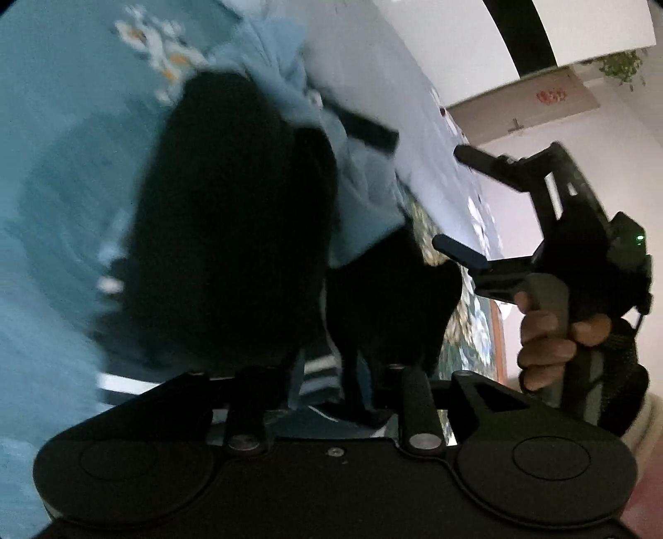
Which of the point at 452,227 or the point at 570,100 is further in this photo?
the point at 570,100

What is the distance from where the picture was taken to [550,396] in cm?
17.5

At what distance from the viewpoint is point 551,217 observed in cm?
18.1

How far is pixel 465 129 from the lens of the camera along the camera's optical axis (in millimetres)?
2783

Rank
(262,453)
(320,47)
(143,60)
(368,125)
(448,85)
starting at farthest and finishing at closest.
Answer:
(448,85) → (368,125) → (320,47) → (143,60) → (262,453)

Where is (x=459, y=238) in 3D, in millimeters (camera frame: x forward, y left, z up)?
(737, -307, 97)

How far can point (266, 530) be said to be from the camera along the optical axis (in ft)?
0.118

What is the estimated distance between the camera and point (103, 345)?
141mm

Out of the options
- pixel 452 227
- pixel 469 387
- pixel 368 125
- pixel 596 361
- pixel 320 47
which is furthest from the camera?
pixel 452 227

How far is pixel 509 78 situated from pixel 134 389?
211.7 cm

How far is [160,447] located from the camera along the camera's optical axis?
0.051 m

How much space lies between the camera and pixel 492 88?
4.831ft

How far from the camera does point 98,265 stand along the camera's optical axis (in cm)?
15.2

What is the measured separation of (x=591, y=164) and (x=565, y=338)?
276.4 cm

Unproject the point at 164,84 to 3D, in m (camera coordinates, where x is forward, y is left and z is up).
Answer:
(0.214, 0.162, 0.180)

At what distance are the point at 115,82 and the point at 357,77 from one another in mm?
381

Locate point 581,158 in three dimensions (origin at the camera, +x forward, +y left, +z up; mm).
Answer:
(1899, -2109, 1023)

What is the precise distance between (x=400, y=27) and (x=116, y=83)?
1664 mm

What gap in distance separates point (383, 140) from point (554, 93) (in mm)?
3250

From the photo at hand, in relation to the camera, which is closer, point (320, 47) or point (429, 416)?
point (429, 416)

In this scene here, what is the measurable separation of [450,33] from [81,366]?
1.920 m

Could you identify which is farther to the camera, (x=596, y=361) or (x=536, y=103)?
(x=536, y=103)

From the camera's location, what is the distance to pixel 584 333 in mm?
161
